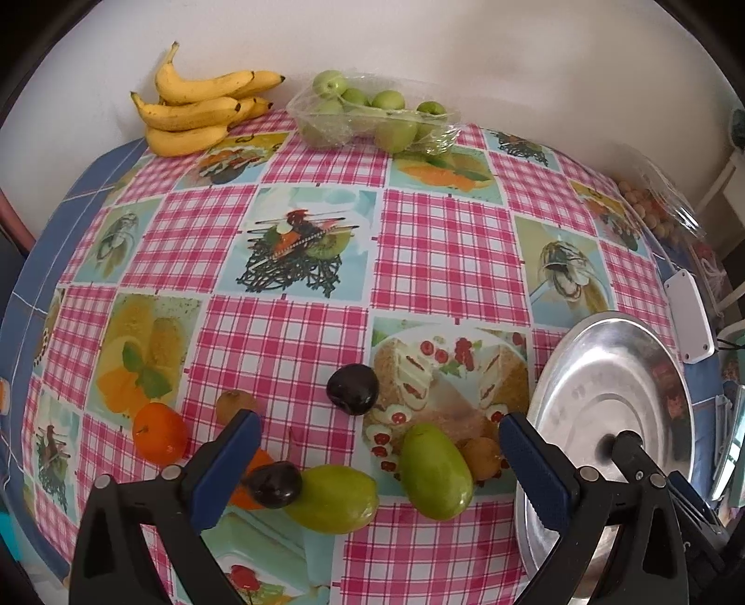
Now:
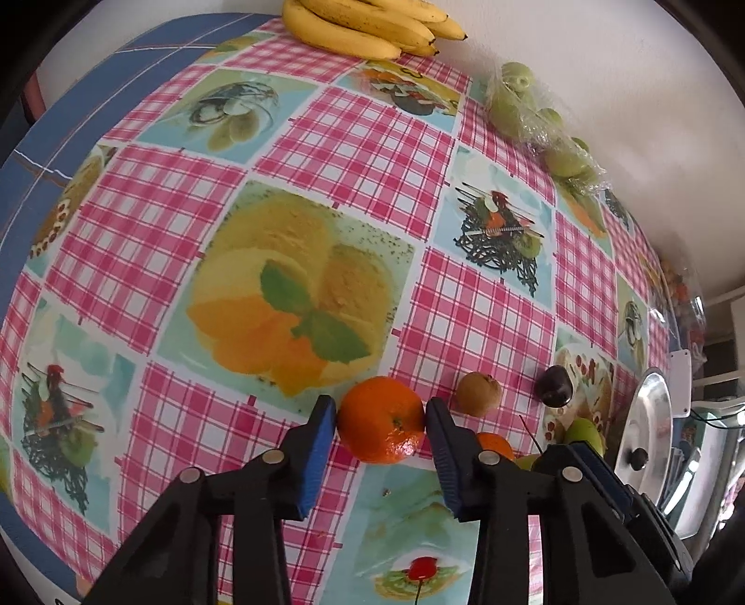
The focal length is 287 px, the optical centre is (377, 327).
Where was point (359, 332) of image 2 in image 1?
[165, 376]
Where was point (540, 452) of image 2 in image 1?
[358, 471]
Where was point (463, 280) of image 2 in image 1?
[239, 312]
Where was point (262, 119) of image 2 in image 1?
[129, 244]
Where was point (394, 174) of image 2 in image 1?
[196, 247]
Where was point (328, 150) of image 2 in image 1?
[159, 251]
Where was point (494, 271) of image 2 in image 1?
[276, 290]
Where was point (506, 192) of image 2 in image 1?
[307, 205]
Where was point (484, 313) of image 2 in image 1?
[259, 334]
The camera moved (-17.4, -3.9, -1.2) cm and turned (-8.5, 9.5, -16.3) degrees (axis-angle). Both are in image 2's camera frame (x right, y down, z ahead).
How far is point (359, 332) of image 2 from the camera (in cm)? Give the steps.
Match in image 1: (165, 376)
Lens distortion: too large to triangulate
Depth: about 15.1 cm
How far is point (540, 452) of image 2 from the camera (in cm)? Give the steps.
Match in image 1: (358, 471)
Lens distortion: too large to triangulate
Depth: about 16.8 cm
